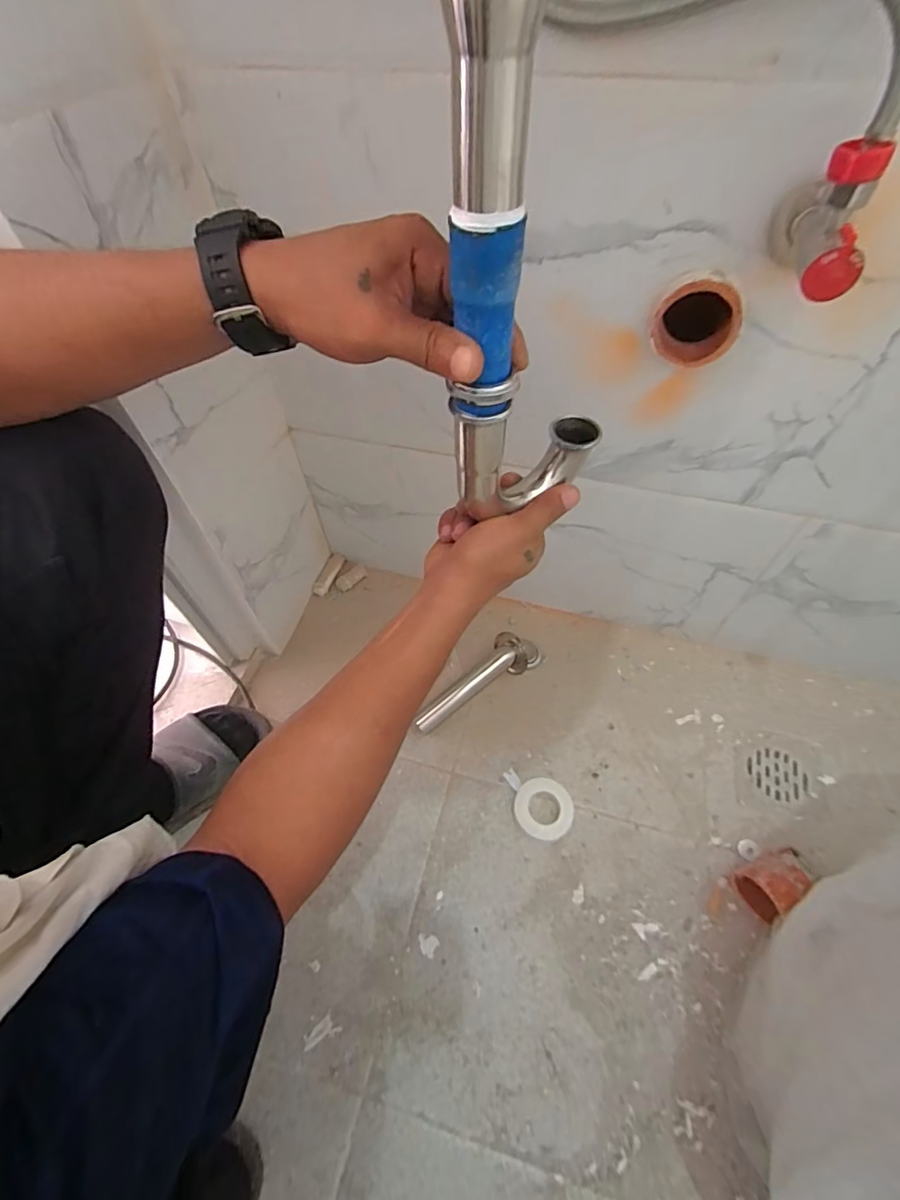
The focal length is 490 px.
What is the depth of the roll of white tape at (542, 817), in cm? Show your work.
Opposite edges: (512, 808), (575, 808)
Actual span: about 7.3 cm
Span in the image = 575 - 512 = 63 px
Distance from the camera = focal length * actual span / span in the image = 490 * 7.3 / 63 = 56.8 cm
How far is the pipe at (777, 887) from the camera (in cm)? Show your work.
Opposite edges: (745, 904), (802, 860)
Actual span: about 7.4 cm
Span in the image = sqrt((802 - 745)^2 + (904 - 860)^2) = 72 px
Distance from the camera = focal length * actual span / span in the image = 490 * 7.4 / 72 = 50.4 cm
